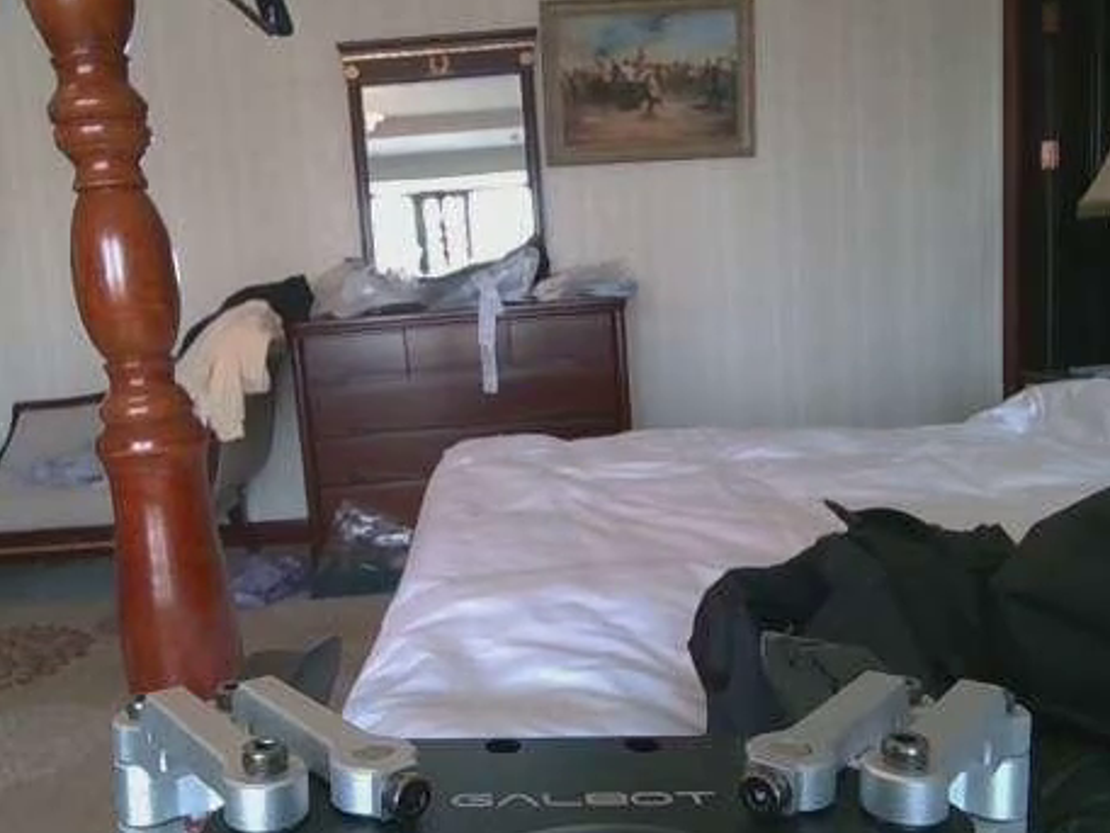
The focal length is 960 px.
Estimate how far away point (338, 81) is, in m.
3.674
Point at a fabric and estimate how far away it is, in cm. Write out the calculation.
Pixel: (224, 367)
Edge pixels: (200, 338), (267, 390)
Size in pixels = sqrt((267 - 200)^2 + (390 - 338)^2) = 85 px
True size: about 28.1 cm
Depth = focal length * true size / size in pixels = 960 * 28.1 / 85 = 317.4 cm
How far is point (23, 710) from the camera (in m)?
2.353
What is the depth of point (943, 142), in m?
3.732
